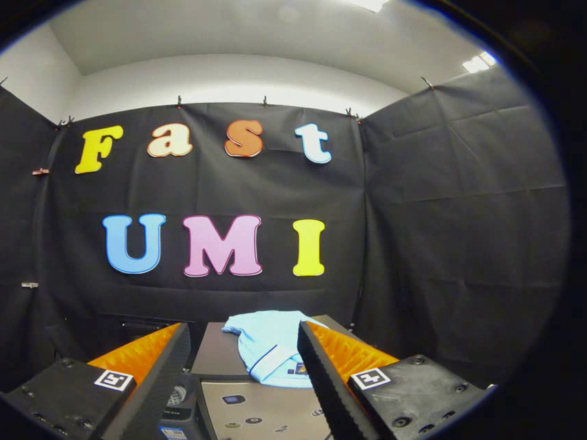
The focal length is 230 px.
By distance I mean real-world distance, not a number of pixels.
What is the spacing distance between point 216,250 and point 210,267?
0.318ft

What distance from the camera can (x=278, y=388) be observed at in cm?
30.7

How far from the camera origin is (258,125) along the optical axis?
117.9 centimetres

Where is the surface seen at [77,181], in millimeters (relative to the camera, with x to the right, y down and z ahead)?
(-1115, -270, 773)

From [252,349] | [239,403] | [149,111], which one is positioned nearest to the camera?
[239,403]

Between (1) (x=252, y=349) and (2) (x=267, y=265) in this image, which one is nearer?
(1) (x=252, y=349)

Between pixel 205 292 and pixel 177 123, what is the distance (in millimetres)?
1035

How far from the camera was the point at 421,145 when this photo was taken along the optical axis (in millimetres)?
996

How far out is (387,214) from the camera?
3.786 feet

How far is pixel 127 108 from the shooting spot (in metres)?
1.092

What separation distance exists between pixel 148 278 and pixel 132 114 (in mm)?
1102

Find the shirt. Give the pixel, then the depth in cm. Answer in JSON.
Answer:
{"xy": [268, 345], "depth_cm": 41.8}

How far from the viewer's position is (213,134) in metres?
1.079

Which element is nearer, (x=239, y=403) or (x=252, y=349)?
(x=239, y=403)

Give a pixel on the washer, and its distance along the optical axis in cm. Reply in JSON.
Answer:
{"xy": [220, 352], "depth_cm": 39.9}

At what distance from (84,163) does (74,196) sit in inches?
9.29

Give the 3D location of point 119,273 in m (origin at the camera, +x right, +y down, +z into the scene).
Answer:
(-0.783, 0.277, 0.782)

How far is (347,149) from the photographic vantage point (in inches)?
52.49

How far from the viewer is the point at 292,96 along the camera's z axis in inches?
59.99
